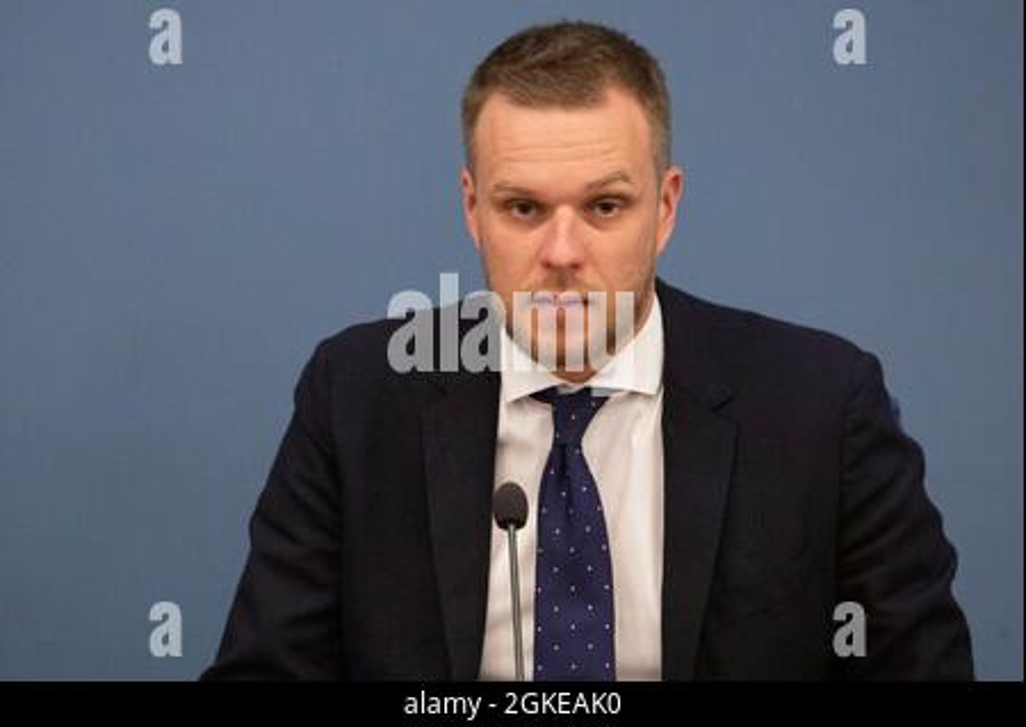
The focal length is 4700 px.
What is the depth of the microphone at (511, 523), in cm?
328.0
